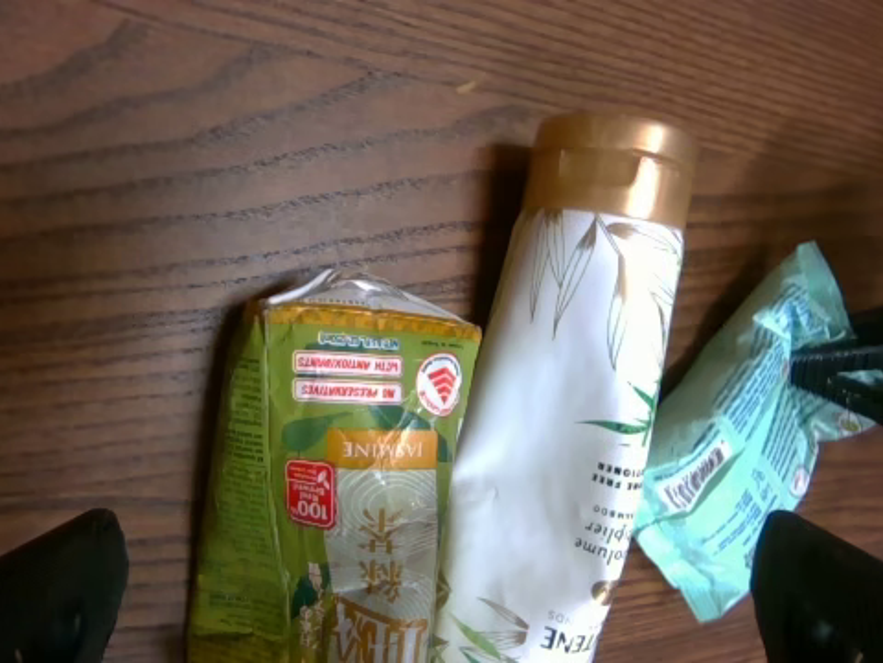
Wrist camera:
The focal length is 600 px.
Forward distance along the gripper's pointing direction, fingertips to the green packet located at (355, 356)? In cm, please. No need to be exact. 4 centimetres from the fingertips.
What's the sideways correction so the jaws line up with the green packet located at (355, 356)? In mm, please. Maybe 15 millimetres left.
